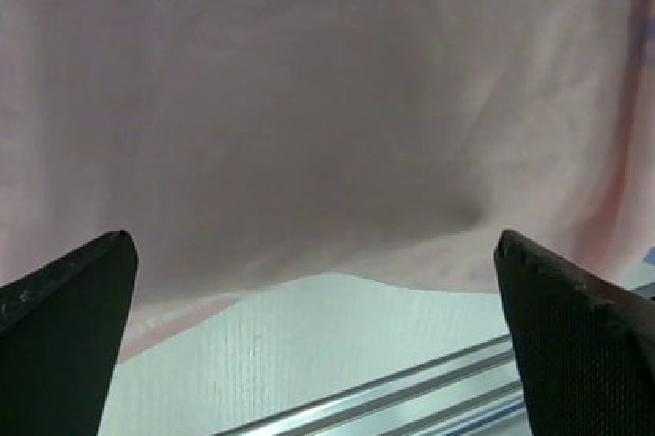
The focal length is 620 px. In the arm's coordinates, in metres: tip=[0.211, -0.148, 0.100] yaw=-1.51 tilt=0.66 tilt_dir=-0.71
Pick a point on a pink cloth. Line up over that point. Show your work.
Pink cloth: pixel (321, 29)
Going straight down, the gripper lands at: (218, 160)
Gap right in the image ≈ 0.033 m
Gap up in the image ≈ 0.041 m
Image right, in the arm's axes = (cos(yaw), sin(yaw)) = (cos(-1.51), sin(-1.51)) = (0.061, -0.998)
Image up, in the arm's axes = (-sin(yaw), cos(yaw)) = (0.998, 0.061)
Move = gap right · image right + gap up · image up = 0.033 · (0.061, -0.998) + 0.041 · (0.998, 0.061) = (0.043, -0.030) m
Goal = tip + move = (0.211, -0.148) + (0.043, -0.030) = (0.254, -0.178) m
Distance to move = √(0.043² + (-0.030)²) = 0.052 m
Lined up before moving (within 0.02 m)? 0.052 ≥ 0.02, so no
